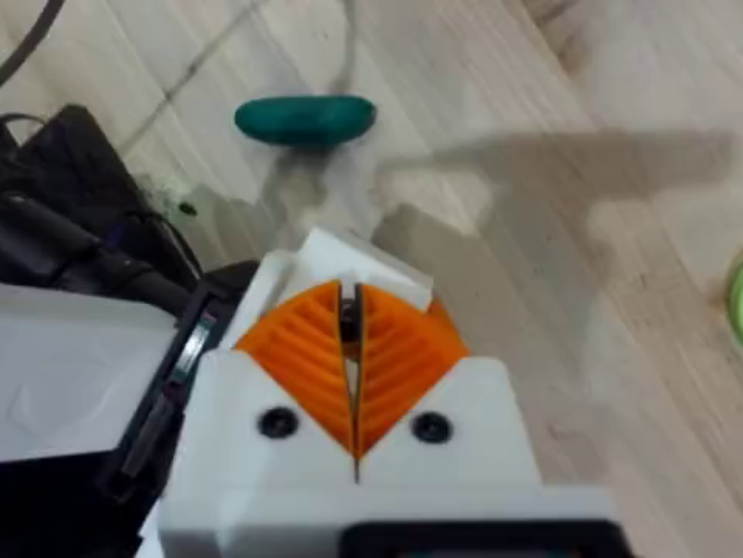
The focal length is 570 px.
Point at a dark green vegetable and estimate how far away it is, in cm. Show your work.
Pixel: (311, 123)
Edge pixels: (236, 122), (373, 122)
Apparent size = 373 − 236 = 137 px
Actual size ≈ 8.9 cm
Distance = focal length × actual size / apparent size = 570 × 8.9 / 137 = 37.0 cm
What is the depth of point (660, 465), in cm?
36.4
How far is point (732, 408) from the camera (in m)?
0.346
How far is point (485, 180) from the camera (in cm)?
35.9
